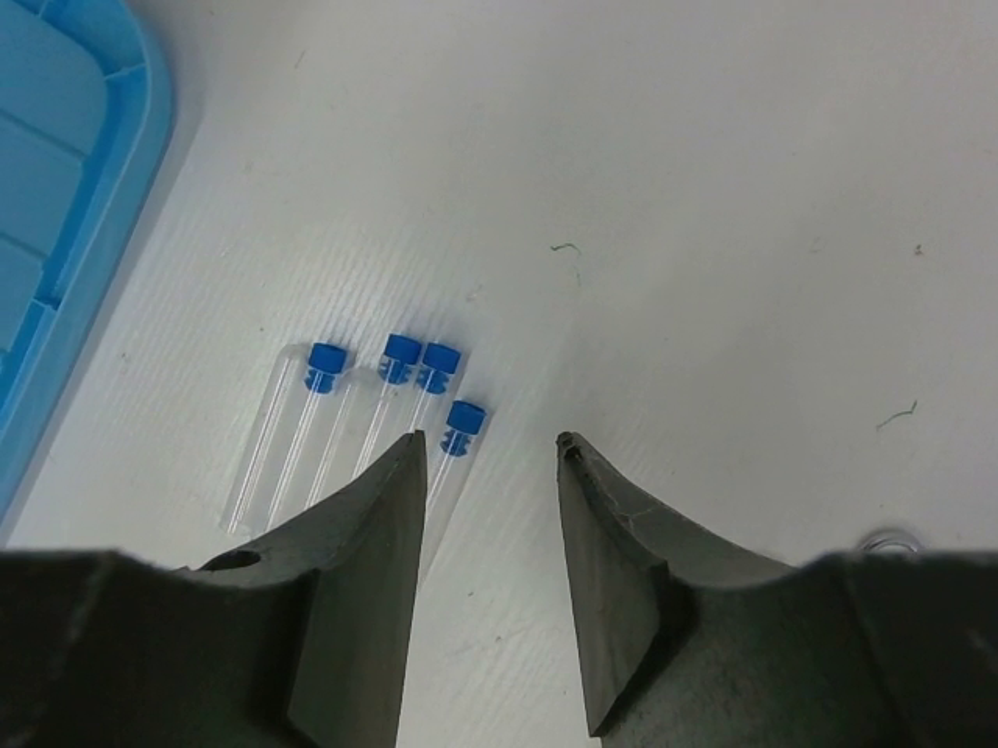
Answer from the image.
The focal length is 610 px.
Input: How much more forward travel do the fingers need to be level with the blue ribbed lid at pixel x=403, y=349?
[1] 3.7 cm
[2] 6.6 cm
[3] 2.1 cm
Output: 2
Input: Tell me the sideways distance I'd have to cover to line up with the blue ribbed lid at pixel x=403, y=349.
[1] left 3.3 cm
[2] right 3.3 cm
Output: 1
